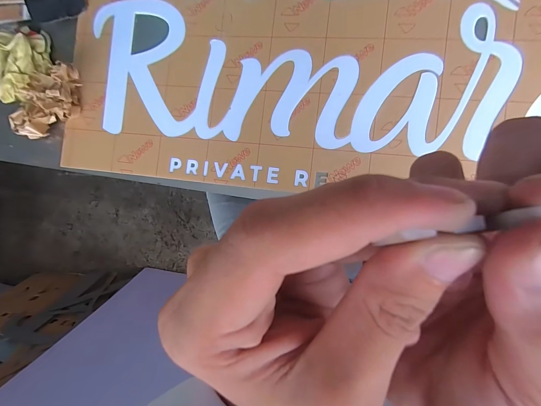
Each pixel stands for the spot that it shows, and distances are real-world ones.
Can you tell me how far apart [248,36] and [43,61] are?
0.439 metres

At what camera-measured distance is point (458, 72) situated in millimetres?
464

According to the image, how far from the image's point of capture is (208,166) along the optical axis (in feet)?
1.766

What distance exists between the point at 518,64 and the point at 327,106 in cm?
30.2

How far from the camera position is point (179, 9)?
553 millimetres

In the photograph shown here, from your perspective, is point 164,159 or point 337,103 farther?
point 164,159

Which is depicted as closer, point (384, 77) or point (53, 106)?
point (384, 77)

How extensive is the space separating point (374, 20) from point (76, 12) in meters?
0.605

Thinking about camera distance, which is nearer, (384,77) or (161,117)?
(384,77)

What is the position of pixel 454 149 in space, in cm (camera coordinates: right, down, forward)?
(30.1, -8.8, 46.1)

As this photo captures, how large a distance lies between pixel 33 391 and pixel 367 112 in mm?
1060

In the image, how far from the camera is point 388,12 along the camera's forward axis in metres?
0.489

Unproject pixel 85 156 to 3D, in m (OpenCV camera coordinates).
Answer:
(-0.383, -0.097, 0.584)

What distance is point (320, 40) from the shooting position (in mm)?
505

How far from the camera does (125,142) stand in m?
0.569

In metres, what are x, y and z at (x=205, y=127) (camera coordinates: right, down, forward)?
(-0.124, -0.143, 0.537)

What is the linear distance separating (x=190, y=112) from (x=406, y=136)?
396 millimetres

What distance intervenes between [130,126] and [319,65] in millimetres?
387

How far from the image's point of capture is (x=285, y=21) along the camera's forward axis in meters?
0.517

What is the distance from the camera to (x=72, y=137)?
0.588 m

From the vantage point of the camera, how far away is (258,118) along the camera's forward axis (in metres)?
0.521
